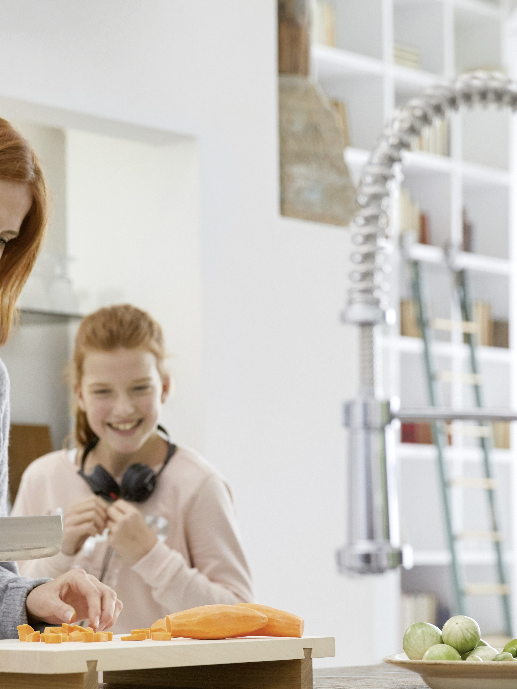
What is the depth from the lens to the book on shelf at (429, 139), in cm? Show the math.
Edge pixels: (443, 118), (443, 156)
Actual size across the line of sight ≈ 18.6 cm
Size in the image = 156 − 118 = 38 px
Focal length ≈ 1470 px
Distance = focal length × actual size ÷ size in the image = 1470 × 18.6 ÷ 38 = 719.5 cm
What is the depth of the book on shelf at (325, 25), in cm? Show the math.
Edge pixels: (325, 0), (324, 45)
Actual size across the line of sight ≈ 20.5 cm
Size in the image = √((325 − 324)² + (45 − 0)²) = 45 px
Distance = focal length × actual size ÷ size in the image = 1470 × 20.5 ÷ 45 = 669.7 cm
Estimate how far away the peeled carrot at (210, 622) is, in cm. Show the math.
Edge pixels: (167, 623), (267, 619)
Actual size across the line of sight ≈ 12.5 cm
Size in the image = √((267 − 167)² + (623 − 619)²) = 100 px
Distance = focal length × actual size ÷ size in the image = 1470 × 12.5 ÷ 100 = 183.8 cm
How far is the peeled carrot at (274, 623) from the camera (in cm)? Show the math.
Edge pixels: (236, 604), (302, 634)
Actual size across the line of sight ≈ 9.3 cm
Size in the image = √((302 − 236)² + (634 − 604)²) = 72 px
Distance = focal length × actual size ÷ size in the image = 1470 × 9.3 ÷ 72 = 189.9 cm
